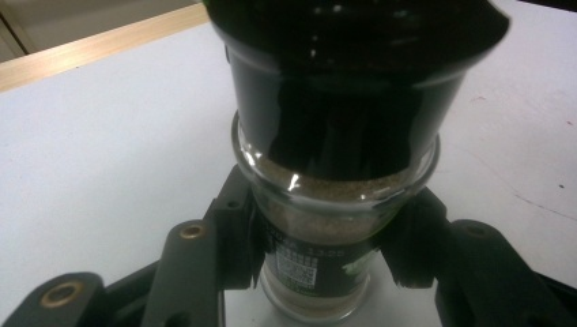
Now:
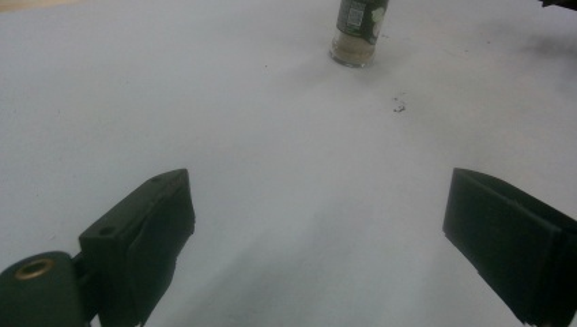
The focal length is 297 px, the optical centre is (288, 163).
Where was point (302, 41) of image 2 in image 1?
hidden
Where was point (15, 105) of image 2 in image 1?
out of view
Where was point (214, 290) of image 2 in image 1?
out of view
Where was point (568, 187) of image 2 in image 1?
out of view
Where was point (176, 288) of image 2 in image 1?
out of view
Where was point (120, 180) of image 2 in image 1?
out of view
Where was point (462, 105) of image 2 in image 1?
out of view
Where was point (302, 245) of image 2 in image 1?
out of view
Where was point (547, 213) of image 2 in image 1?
on the gripper
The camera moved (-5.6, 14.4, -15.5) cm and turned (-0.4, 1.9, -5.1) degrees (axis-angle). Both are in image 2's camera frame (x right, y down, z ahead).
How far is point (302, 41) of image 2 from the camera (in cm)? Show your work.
In image 1: hidden, so can't triangulate
Depth ≈ 29.0 cm
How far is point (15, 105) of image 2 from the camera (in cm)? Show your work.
In image 1: out of view, so can't triangulate
Depth ≈ 19.2 cm
